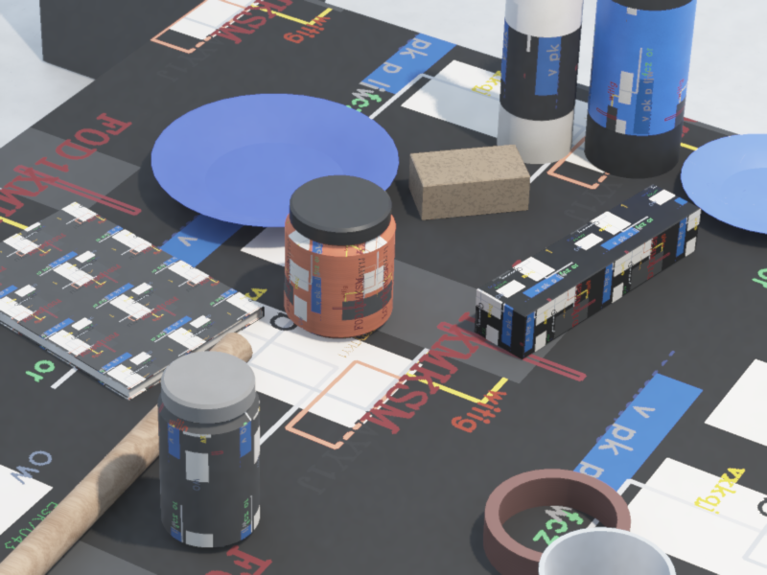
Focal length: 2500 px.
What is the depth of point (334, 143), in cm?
197.9
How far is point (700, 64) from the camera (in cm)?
365.5
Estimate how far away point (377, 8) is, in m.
3.767
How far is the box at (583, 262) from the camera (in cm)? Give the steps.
True size ≈ 5.8 cm
Edges: (567, 236), (608, 304)
Size in pixels = sqrt((608 - 567)^2 + (304 - 236)^2) = 79 px
Depth = focal length * true size / size in pixels = 2500 * 5.8 / 79 = 183.5 cm
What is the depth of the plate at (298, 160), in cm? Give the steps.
True size ≈ 19.0 cm
Edges: (151, 160), (398, 160)
Size in pixels = 398 - 151 = 247 px
Depth = focal length * true size / size in pixels = 2500 * 19.0 / 247 = 192.3 cm
